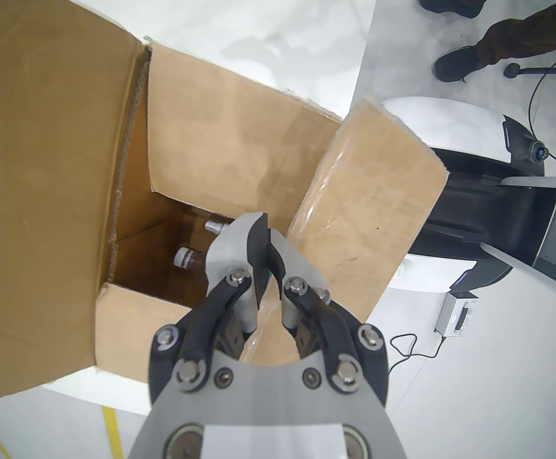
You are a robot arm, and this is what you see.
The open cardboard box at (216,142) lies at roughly 17.1 centimetres from the camera.
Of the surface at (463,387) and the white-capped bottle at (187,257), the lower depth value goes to the white-capped bottle at (187,257).
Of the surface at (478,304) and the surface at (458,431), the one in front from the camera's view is the surface at (478,304).
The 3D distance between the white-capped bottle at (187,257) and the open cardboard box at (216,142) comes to 17.2 centimetres.
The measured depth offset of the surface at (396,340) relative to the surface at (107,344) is 93.6 centimetres.
